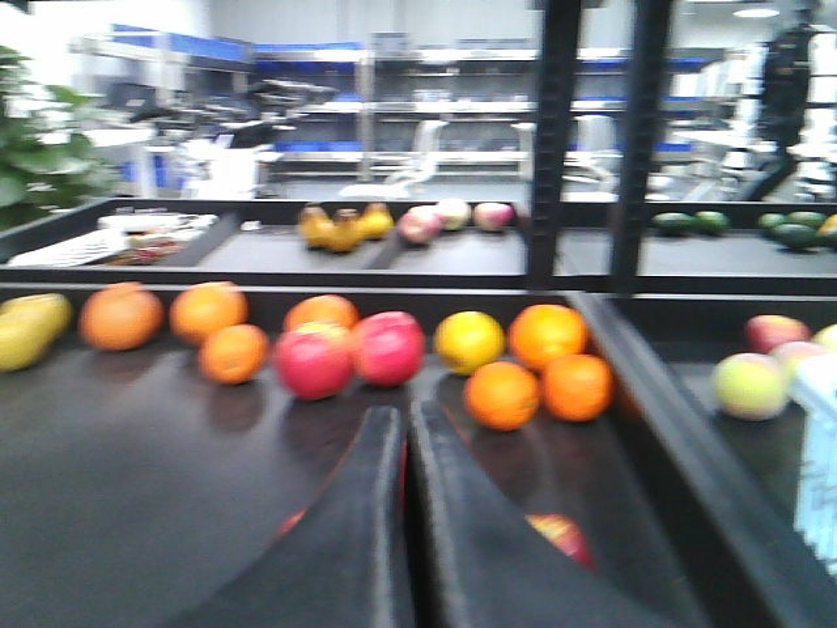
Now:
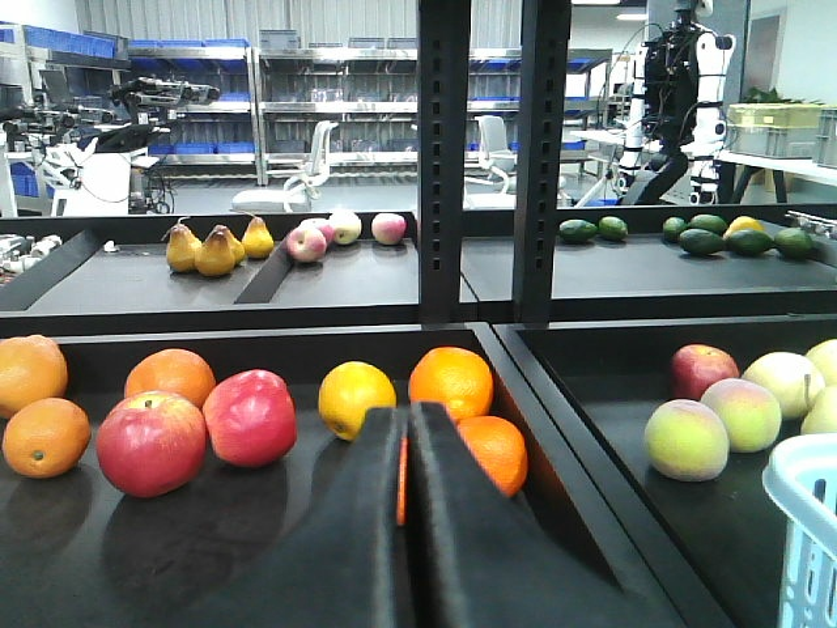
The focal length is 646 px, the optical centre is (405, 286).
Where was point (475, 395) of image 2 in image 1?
[569, 340]
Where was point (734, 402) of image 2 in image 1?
[797, 357]
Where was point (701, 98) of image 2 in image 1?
[812, 99]
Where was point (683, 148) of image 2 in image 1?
[790, 149]
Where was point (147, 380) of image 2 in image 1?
[304, 316]
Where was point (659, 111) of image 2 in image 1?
[773, 112]
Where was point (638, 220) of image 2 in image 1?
[735, 215]
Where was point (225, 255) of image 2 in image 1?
[349, 234]
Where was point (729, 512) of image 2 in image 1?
[784, 444]
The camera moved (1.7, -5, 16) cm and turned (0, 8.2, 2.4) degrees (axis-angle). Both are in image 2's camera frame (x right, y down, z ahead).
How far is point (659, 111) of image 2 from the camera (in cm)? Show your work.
Same point in image 1: (773, 112)
Lens distortion: small
Without the rotation = (773, 112) rotated by (0, -8.2, -2.4) degrees = (652, 111)
Shift in x = 652 - 659 = -7 px, too small to triangulate
Depth by eye ~ 259.5 cm
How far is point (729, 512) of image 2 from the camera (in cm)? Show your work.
Same point in image 1: (784, 444)
Lens distortion: small
Without the rotation = (784, 444) rotated by (0, -8.2, -2.4) degrees = (674, 420)
Shift in y = 420 - 512 = -92 px
Pixels from centre = 420 - 286 = 134 px
Depth = (focal length * move down - pixels from centre * move ahead) / shift = (646 * (-5) - 134 * 16) / (-92) = (-3230 - 2144) / (-92) = -5374 / (-92) = 58.4 cm
